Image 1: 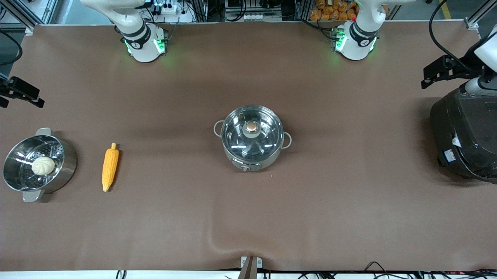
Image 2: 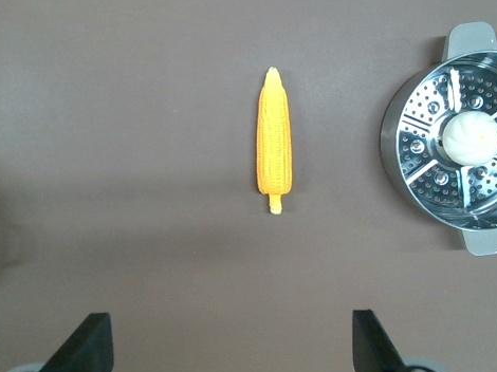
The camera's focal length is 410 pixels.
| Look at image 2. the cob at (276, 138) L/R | right |
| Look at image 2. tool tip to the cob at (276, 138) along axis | 41.4cm |
